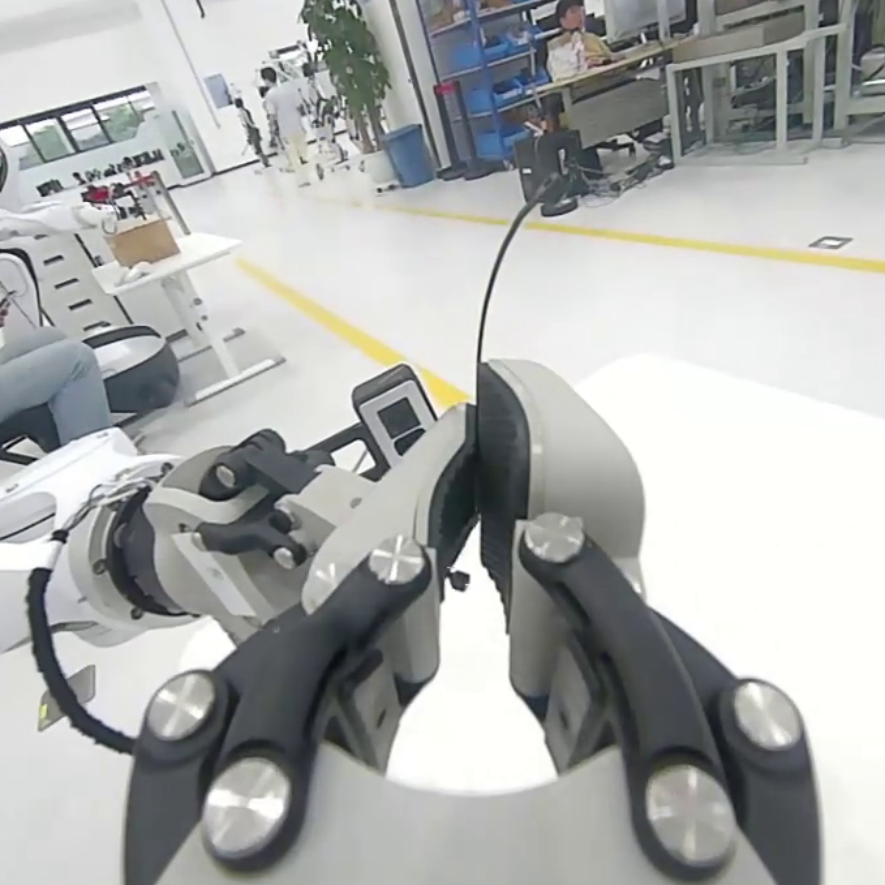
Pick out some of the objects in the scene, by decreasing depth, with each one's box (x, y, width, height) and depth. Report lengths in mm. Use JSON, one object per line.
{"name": "blue trash bin", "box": [383, 124, 51, 64], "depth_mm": 5171}
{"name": "white desk", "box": [93, 232, 191, 172], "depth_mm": 2676}
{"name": "cardboard box", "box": [107, 219, 73, 47], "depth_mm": 2630}

